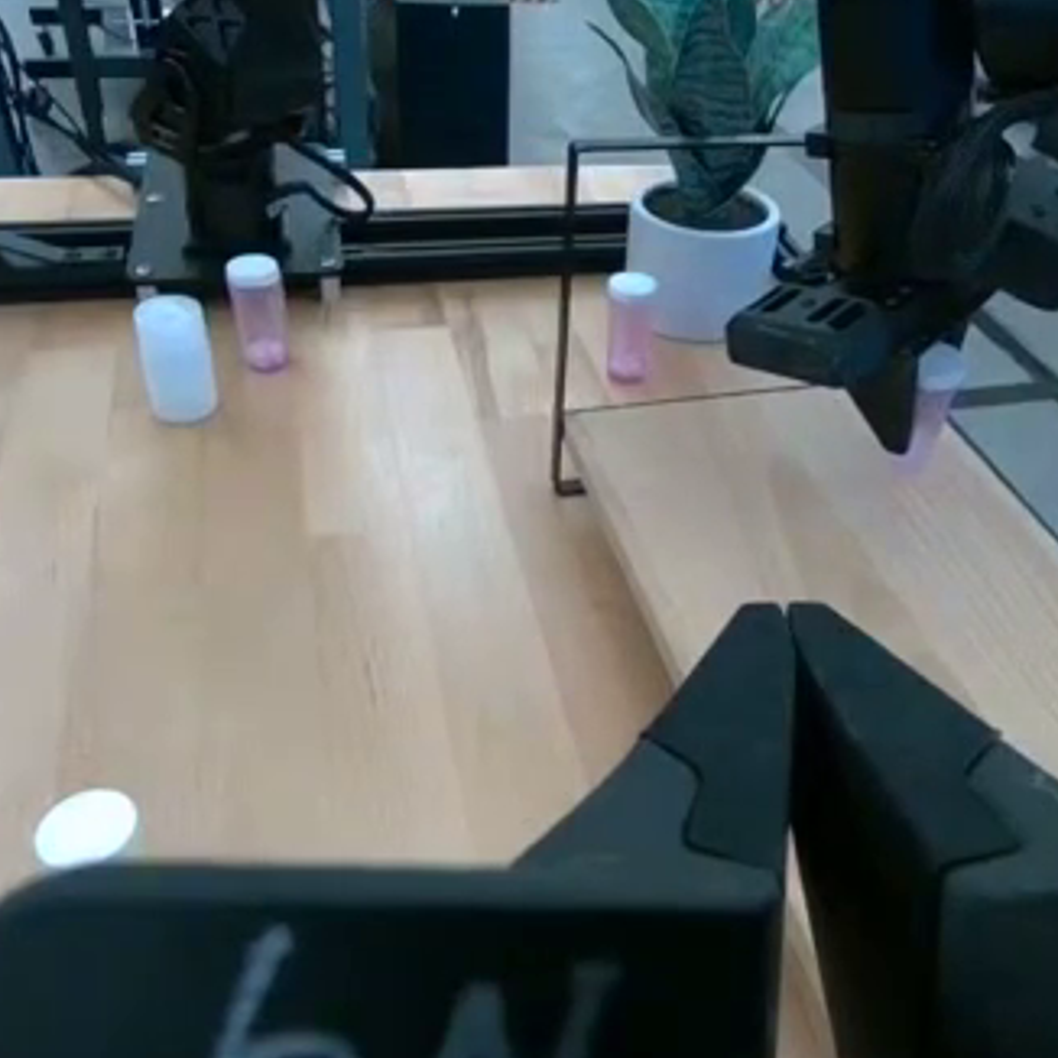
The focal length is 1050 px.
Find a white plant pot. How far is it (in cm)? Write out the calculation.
Position in the image: (712, 264)
Endpoints: (627, 264), (770, 264)
Span in pixels = 770 - 627 = 143 px
Actual span: about 9.2 cm
Depth = focal length * actual span / span in pixels = 1050 * 9.2 / 143 = 67.6 cm
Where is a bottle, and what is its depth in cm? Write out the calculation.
Position in the image: (258, 283)
Endpoints: (250, 254), (273, 372)
Span in pixels = sqrt((273 - 250)^2 + (372 - 254)^2) = 120 px
Actual span: about 6.9 cm
Depth = focal length * actual span / span in pixels = 1050 * 6.9 / 120 = 60.4 cm
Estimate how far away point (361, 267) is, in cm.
69.9
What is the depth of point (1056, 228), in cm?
39.0
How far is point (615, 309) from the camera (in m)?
0.614
